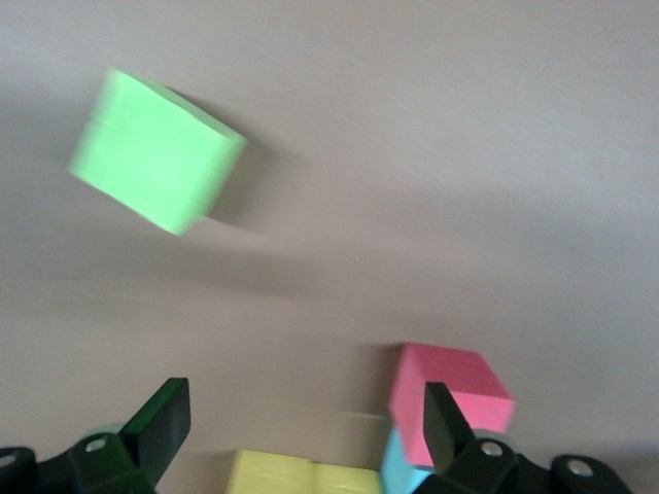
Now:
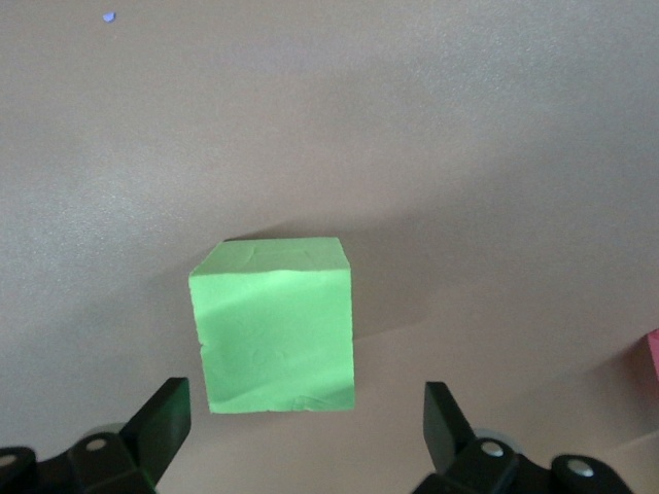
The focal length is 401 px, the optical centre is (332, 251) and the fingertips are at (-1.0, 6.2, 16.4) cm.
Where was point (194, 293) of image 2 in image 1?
[117, 83]
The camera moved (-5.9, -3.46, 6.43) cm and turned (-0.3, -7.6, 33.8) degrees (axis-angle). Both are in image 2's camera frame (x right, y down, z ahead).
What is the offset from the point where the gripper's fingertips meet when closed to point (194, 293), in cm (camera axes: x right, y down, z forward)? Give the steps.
In image 1: (117, 83)
Lens distortion: small
With the camera's turn undone = (117, 83) rotated by (0.3, 7.6, -33.8) degrees = (126, 216)
Shift in y = 216 − 293 = -77 px
Pixels from centre = 216 − 251 = -35 px
Depth = (focal length × move down − pixels from centre × move ahead) ÷ shift = (401 × (-3.46) − (-35) × 6.43) ÷ (-77) = (-1387.46 − (-225.05)) ÷ (-77) = -1162.41 ÷ (-77) = 15.1 cm
Right of the camera = (x − centre x) × depth ÷ focal length = (194 − 332) × 15.1 ÷ 401 = -5.2 cm
Down from the camera = (y − centre y) × depth ÷ focal length = (293 − 251) × 15.1 ÷ 401 = 1.6 cm
Offset = (right, down, depth) − fingertips = (-5.2, 1.6, 15.1) − (-1.0, 6.2, 16.4) = (-4.2, -4.6, -1.3) cm
Would closing now pinch that exact spot? no
